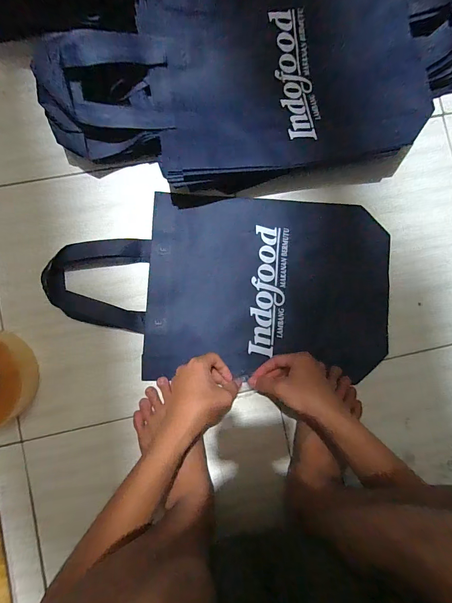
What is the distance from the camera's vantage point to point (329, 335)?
0.525 m

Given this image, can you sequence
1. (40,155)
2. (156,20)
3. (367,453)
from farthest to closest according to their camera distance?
(40,155) → (156,20) → (367,453)

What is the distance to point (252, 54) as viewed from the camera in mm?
501

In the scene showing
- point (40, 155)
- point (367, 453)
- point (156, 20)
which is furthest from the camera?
point (40, 155)

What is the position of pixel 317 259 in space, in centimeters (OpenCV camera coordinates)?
(15.2, -7.0, 52.6)

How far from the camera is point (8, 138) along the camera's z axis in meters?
0.516

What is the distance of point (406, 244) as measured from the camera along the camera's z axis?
21.38 inches

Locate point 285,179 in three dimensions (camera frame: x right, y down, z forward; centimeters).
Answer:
(9.5, -19.4, 50.3)

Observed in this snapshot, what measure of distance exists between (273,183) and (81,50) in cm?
32.6

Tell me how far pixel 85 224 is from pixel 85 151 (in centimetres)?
10.8

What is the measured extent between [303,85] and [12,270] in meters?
0.546

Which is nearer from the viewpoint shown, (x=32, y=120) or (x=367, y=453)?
(x=367, y=453)

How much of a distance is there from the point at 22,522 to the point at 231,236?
541 mm

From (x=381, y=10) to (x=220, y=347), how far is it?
0.598 meters

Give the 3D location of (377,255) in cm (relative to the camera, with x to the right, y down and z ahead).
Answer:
(25.6, -7.8, 53.5)

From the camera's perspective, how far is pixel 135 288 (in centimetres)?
51.5

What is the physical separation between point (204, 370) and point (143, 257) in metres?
0.210

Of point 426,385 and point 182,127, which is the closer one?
point 182,127

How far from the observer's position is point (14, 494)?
0.475 metres

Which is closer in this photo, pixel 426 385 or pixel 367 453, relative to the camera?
pixel 367 453

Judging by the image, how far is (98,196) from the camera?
1.695ft

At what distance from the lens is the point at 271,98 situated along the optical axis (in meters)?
0.504

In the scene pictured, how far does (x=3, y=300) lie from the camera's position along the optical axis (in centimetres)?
49.5
